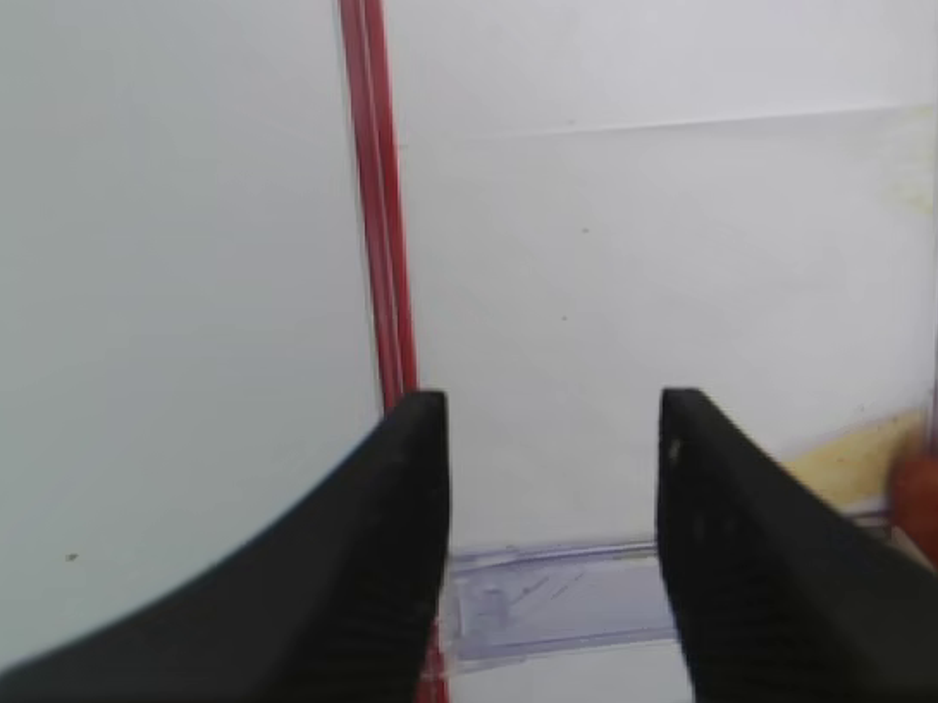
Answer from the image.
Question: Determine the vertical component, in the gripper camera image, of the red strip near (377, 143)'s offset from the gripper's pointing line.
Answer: 0.6 in up

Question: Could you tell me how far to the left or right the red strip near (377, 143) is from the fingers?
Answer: 1.8 in left

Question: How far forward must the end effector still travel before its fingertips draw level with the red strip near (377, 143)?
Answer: 4.7 in

